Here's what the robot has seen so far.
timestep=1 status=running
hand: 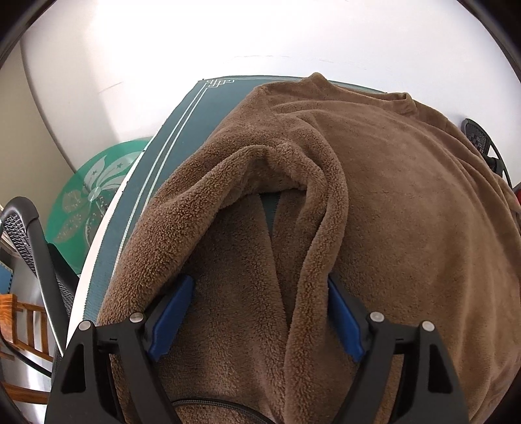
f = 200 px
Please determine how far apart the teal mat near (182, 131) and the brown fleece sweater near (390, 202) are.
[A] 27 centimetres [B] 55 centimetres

[A]

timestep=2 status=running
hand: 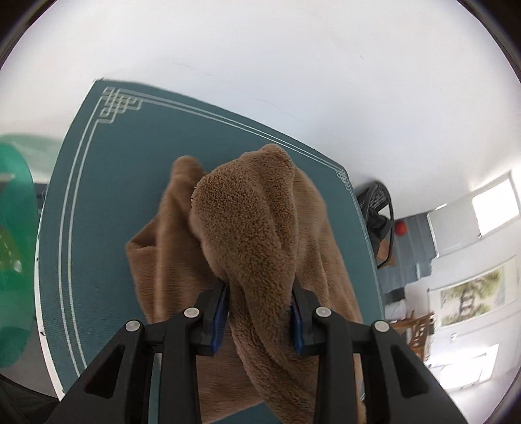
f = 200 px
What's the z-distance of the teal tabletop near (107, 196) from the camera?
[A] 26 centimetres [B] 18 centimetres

[B]

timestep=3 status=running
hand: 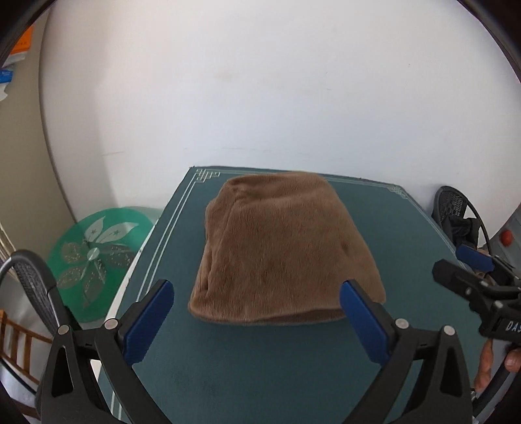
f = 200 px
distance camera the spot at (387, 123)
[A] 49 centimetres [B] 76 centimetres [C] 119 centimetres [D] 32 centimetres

[A]

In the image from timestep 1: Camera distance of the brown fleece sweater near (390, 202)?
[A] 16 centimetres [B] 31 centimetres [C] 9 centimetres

[A]

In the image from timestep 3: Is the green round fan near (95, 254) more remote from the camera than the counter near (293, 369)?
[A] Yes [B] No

[A]

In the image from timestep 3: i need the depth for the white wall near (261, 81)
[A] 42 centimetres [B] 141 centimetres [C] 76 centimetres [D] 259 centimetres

[A]

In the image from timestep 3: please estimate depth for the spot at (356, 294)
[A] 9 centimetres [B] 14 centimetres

[A]

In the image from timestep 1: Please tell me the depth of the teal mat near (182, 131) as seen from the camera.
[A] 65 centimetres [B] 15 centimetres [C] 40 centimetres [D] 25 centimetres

[D]

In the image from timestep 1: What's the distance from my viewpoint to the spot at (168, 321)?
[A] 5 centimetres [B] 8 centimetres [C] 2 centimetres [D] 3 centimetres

[B]

